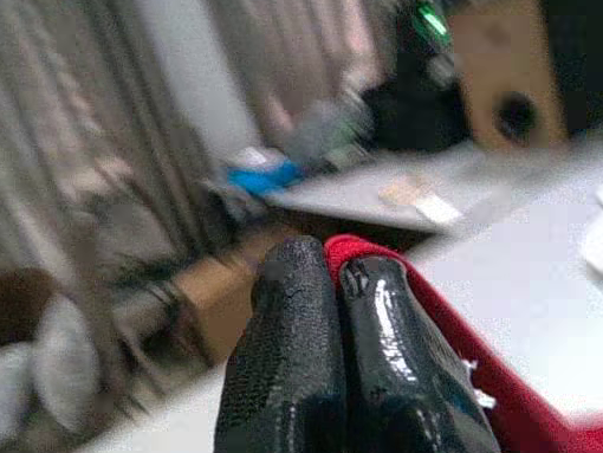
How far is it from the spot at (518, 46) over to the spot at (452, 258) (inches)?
Straight line: 18.2 inches.
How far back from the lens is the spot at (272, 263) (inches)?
3.3 inches.
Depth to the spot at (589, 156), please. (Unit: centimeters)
About 86.2 centimeters from the camera.
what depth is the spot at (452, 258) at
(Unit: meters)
The spot at (452, 258) sits about 0.706 meters away.
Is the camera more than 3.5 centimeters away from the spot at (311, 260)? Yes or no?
Yes.
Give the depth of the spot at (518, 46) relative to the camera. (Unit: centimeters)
89.2 centimeters.
